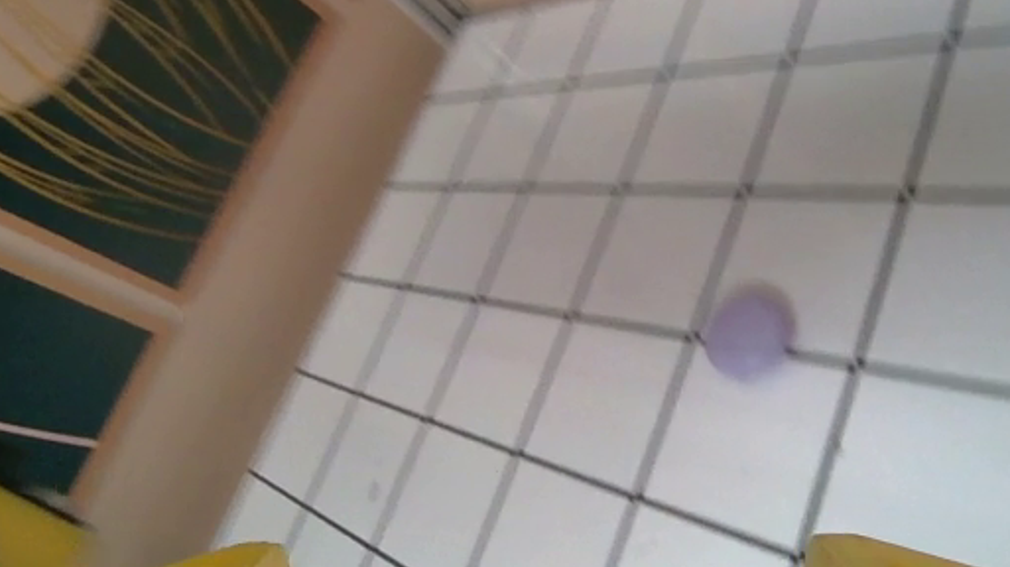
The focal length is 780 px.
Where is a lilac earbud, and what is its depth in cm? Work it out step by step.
Pixel: (751, 331)
Edges: (716, 368), (784, 299)
Size in pixels = √((784 − 716)² + (368 − 299)²) = 97 px
Real size ≈ 5.4 cm
Depth = focal length × real size ÷ size in pixels = 780 × 5.4 ÷ 97 = 43.4 cm
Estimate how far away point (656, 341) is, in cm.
48.3
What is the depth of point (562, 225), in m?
0.59
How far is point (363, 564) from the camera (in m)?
0.56
